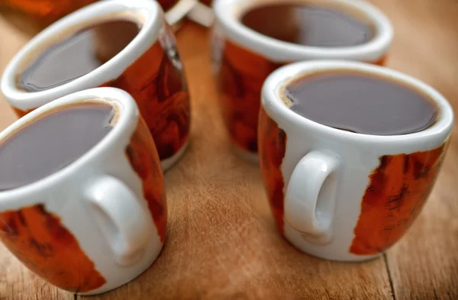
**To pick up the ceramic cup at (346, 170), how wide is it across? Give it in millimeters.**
67 mm.

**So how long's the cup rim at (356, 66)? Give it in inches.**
3 in.

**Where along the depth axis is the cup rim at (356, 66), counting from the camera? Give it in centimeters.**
28 cm.

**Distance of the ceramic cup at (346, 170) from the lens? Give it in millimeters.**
245 mm.

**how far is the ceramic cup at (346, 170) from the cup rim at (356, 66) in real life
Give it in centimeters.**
5 cm.

